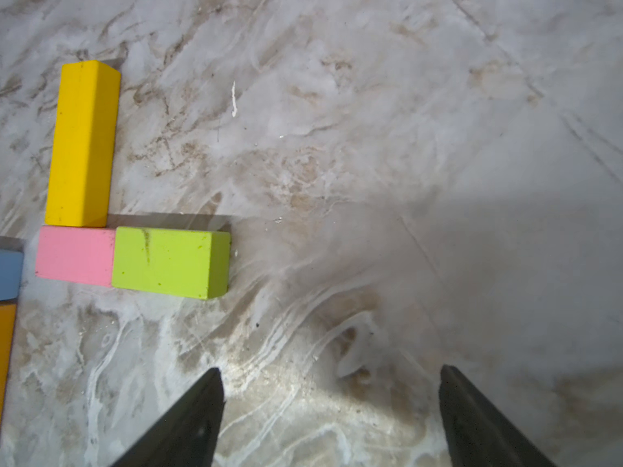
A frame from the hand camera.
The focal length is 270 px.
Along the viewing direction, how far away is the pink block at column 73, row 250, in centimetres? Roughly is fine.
15 centimetres
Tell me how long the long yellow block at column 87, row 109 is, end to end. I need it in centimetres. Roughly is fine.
9 centimetres
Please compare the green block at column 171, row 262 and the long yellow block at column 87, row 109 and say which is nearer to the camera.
the green block
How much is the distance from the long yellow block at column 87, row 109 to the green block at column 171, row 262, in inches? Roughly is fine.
4 inches
